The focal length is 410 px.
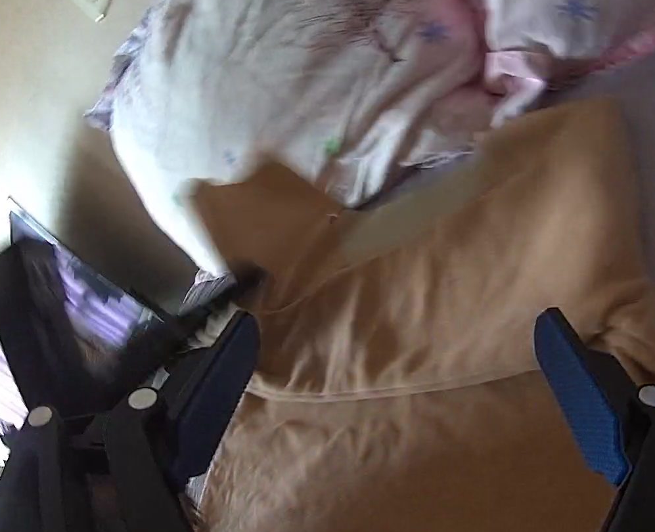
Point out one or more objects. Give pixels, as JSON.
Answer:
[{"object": "garment", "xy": [432, 308]}]

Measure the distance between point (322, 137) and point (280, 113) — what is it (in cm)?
4.5

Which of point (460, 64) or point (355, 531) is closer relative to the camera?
point (355, 531)

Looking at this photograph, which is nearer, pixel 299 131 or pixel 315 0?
pixel 315 0

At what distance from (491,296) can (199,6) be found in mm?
348

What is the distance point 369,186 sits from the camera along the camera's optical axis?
1.235ft

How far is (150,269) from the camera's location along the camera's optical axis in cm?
91.0

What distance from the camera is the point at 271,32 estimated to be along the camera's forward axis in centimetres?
29.6

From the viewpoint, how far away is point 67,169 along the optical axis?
2.408ft

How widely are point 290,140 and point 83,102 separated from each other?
0.52 m

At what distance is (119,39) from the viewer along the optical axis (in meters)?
0.49

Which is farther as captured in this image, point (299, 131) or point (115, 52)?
point (115, 52)

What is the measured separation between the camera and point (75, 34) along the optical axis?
49.2 cm

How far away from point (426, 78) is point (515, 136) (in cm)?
9.3

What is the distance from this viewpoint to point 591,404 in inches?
2.85

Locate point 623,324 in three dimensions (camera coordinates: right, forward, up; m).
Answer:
(0.133, 0.147, -0.032)

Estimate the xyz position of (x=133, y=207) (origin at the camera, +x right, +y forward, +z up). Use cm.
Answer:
(-41.4, 77.4, 11.1)

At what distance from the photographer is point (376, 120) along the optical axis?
328 mm
